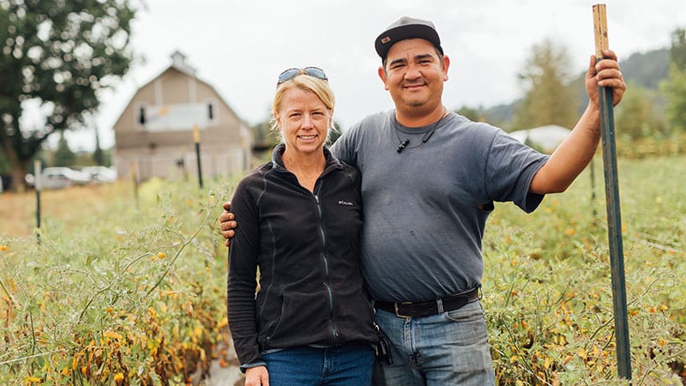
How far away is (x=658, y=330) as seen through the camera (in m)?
2.04

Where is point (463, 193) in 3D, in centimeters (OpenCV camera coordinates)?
(43, 0, 201)

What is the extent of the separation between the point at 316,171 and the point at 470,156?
1.85ft

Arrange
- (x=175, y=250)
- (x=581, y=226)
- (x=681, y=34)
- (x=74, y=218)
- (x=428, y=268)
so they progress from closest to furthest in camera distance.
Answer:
(x=428, y=268)
(x=175, y=250)
(x=581, y=226)
(x=74, y=218)
(x=681, y=34)

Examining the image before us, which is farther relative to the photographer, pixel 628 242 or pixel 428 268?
pixel 628 242

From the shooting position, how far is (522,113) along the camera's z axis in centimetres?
3953

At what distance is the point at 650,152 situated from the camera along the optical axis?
18.8m

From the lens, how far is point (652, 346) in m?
2.16

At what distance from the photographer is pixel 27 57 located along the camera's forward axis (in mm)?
23656

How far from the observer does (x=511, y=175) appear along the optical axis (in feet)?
6.25

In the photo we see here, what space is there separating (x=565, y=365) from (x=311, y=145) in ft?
3.83

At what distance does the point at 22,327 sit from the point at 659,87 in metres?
36.7

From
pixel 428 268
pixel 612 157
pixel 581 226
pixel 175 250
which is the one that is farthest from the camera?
pixel 581 226

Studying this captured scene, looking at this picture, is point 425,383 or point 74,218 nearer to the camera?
point 425,383

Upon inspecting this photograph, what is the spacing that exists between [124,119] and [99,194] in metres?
10.6

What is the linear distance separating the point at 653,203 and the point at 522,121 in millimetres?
34146

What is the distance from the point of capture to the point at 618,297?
5.66 feet

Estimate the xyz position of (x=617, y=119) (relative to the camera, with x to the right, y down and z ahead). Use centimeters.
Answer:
(1782, -475, 3625)

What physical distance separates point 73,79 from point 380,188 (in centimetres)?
2631

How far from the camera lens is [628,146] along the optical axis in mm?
20000

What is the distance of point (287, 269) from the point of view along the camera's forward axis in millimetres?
1953

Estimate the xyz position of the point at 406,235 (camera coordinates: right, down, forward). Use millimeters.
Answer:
(228, 154, 2023)

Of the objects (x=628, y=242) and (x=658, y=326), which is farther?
(x=628, y=242)
